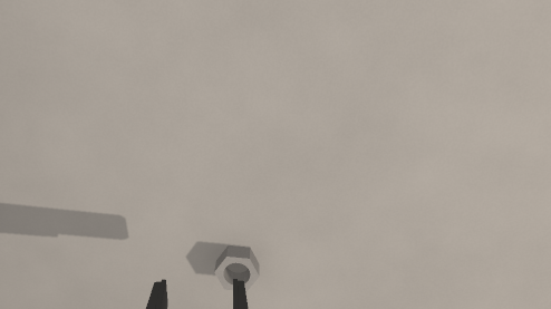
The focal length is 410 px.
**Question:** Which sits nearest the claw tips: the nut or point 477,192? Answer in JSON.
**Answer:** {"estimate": "nut"}

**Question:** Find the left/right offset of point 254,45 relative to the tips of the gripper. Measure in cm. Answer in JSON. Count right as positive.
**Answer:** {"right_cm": 2.0}

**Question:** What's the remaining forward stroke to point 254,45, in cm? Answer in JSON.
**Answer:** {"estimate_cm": 3.5}

